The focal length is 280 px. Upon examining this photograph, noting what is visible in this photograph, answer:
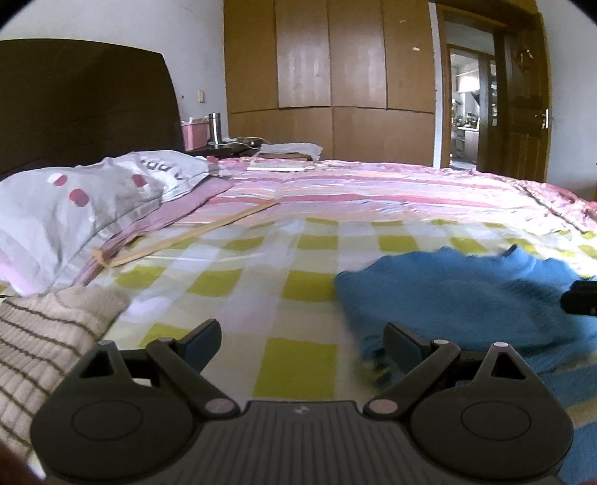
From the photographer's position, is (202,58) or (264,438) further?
(202,58)

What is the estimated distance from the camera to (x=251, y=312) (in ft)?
0.817

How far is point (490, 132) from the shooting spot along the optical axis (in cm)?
282.6

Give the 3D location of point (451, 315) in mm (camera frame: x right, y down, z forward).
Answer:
(128, 48, 208)

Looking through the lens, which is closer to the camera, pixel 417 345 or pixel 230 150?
pixel 417 345

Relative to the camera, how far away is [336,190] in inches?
27.13

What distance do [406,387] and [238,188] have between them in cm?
75.7

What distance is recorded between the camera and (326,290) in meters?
0.279

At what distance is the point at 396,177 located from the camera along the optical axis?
2.626 feet

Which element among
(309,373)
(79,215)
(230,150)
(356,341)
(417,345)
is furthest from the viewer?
(230,150)

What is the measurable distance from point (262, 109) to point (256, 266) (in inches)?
81.03

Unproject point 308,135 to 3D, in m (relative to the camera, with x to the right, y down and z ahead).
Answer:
(0.061, -0.964, 2.035)

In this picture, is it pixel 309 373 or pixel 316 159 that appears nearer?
pixel 309 373

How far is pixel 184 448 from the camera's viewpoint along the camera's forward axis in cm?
4.3

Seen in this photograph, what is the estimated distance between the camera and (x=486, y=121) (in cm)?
305.6

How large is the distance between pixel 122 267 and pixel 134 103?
36.43 inches

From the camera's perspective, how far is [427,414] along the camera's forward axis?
0.052 metres

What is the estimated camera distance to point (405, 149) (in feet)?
6.510

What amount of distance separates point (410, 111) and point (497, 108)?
164.5 centimetres

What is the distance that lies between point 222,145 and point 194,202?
0.894m

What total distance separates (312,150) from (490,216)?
105.0 centimetres

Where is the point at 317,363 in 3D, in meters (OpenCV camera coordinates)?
(0.013, 0.077, 0.195)

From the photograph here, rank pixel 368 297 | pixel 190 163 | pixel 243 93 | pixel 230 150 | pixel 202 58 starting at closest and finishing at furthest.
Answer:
pixel 368 297 < pixel 190 163 < pixel 230 150 < pixel 202 58 < pixel 243 93
